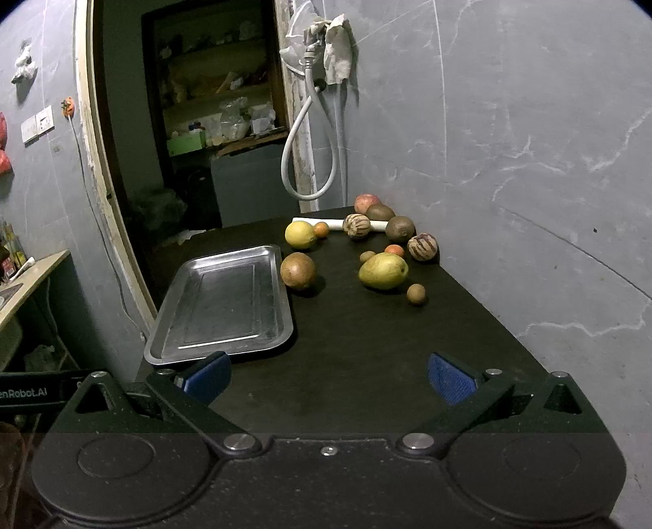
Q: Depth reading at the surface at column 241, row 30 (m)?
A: 1.615 meters
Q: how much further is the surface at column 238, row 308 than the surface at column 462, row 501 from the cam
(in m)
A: 0.413 meters
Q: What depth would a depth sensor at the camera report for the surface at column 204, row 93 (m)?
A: 1.799 meters
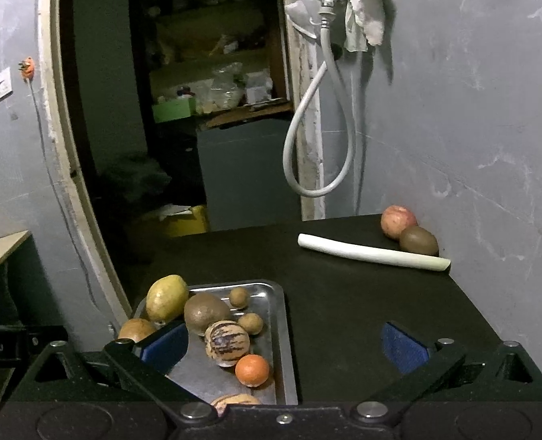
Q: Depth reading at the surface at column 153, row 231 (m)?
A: 1.743 meters
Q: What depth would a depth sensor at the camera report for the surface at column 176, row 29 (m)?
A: 1.697 meters
